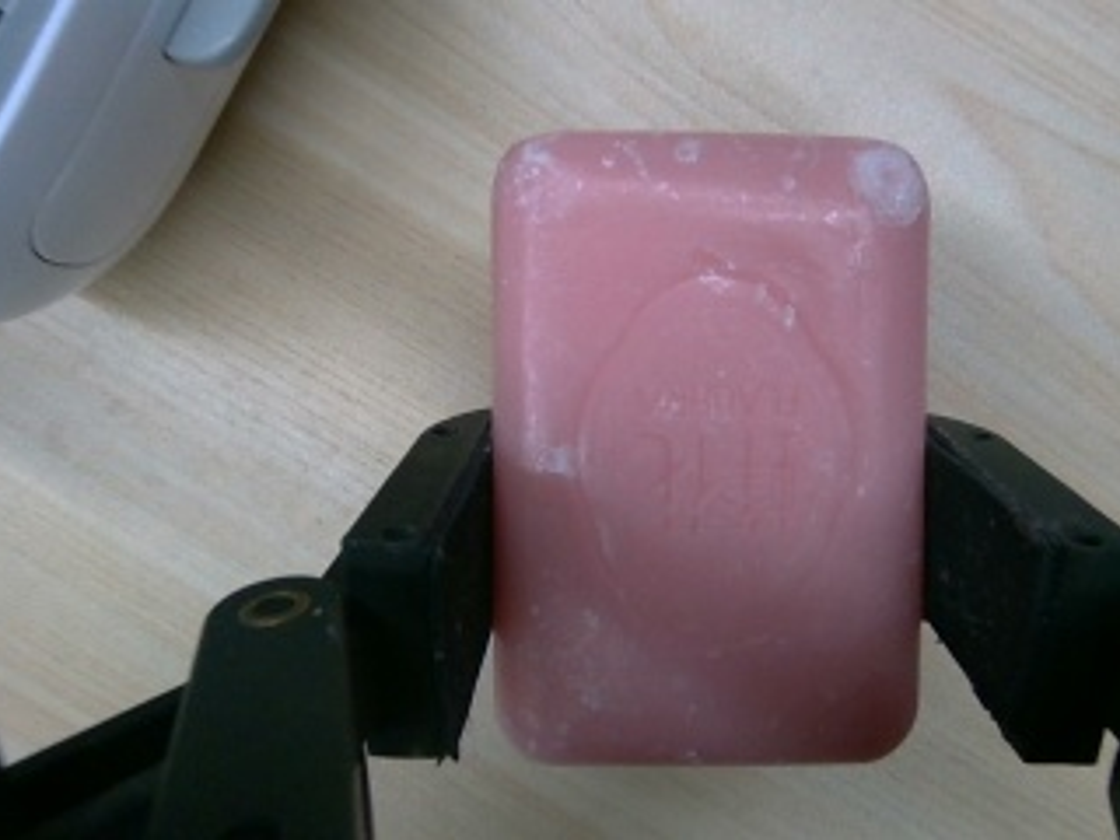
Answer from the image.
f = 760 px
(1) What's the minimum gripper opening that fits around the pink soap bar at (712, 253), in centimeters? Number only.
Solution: 4.7
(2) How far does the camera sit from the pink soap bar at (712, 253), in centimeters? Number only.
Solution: 8.0
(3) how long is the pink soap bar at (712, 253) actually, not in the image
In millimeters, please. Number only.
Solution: 68
